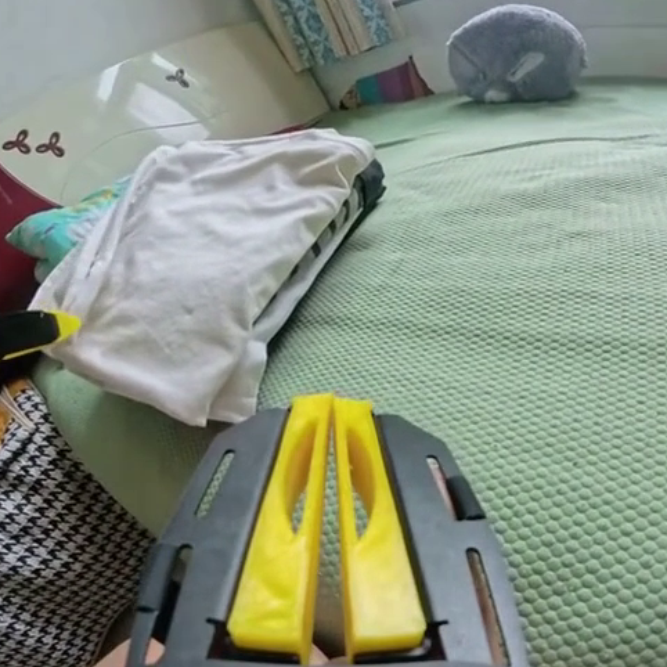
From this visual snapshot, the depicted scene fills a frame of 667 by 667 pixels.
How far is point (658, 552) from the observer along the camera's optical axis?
0.433 feet

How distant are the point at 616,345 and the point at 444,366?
14.0 cm

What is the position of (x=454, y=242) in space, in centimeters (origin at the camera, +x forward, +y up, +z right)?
(45.3, 11.2, 14.4)

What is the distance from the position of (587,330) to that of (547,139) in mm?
583

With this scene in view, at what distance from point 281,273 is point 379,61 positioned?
1.740 metres

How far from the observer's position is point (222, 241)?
40.0 cm

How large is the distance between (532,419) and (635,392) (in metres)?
0.077

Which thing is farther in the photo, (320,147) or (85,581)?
(85,581)

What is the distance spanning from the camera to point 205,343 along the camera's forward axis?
0.342 metres

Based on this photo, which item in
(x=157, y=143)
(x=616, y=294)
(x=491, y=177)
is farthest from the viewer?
(x=157, y=143)

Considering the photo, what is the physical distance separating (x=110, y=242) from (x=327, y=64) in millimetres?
1765

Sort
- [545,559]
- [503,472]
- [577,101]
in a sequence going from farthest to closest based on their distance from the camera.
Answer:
[577,101] → [503,472] → [545,559]

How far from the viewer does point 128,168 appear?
3.778 feet

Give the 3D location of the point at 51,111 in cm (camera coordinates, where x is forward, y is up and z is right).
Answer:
(97.8, 77.3, -90.1)

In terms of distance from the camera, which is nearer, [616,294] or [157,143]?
[616,294]

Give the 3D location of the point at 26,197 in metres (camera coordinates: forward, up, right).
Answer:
(0.921, 0.450, -0.899)

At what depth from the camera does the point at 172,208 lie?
0.433 m

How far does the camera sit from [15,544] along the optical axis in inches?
21.39

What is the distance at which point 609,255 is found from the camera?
1.071 ft

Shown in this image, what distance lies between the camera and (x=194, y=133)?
1.345 meters

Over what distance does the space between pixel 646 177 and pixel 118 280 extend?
0.675 meters

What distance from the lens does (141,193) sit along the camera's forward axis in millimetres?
481

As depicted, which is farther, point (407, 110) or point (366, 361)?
point (407, 110)
